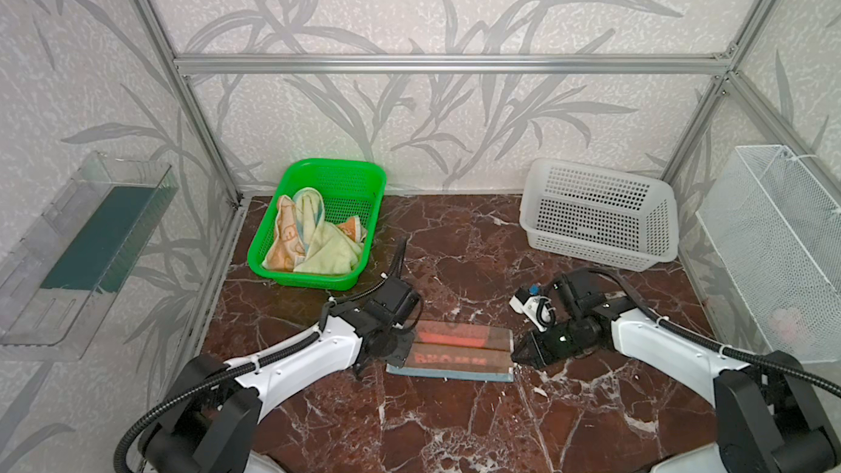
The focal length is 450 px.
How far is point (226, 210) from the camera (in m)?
1.262
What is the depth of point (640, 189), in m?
1.152
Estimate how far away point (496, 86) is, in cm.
104.0
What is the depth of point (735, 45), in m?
0.937
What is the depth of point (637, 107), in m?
1.088
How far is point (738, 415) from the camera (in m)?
0.447
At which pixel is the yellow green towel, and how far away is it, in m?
(328, 249), 1.038 m
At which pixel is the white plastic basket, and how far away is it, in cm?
(627, 220), 117.5 cm
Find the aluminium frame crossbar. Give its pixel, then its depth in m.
(423, 63), 0.967 m
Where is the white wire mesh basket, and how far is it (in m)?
(803, 298), 0.787 m
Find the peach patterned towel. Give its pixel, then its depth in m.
(286, 249), 1.034 m
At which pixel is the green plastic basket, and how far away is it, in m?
(317, 229), 1.066 m
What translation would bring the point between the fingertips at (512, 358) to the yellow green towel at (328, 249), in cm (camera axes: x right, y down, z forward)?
-39.6, -20.7, 16.8
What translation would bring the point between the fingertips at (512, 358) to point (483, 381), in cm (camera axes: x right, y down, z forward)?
-5.2, 5.7, 3.5
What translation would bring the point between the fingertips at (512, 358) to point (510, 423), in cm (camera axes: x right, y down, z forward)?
-0.8, 11.9, -1.7
